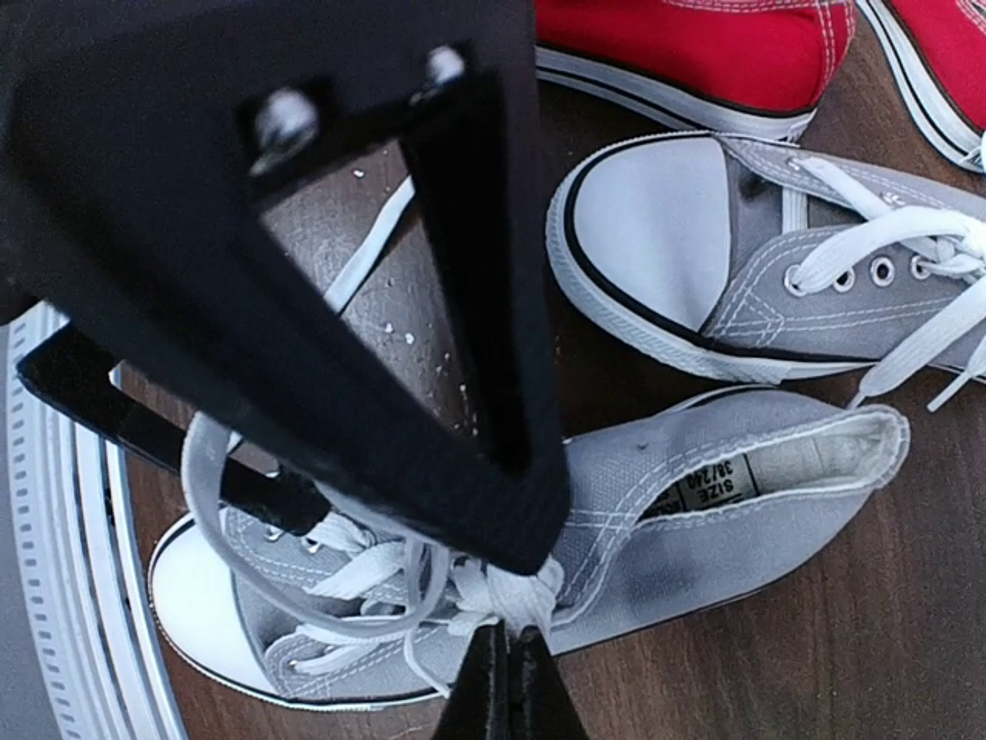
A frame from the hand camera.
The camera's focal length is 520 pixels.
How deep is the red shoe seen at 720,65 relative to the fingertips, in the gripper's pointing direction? roughly 12.6 cm
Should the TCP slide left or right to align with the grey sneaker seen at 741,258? right
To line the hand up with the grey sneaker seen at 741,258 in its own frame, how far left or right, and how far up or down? right 6.8 cm, then up 6.0 cm
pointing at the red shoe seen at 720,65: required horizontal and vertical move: right 7.8 cm, then up 12.4 cm
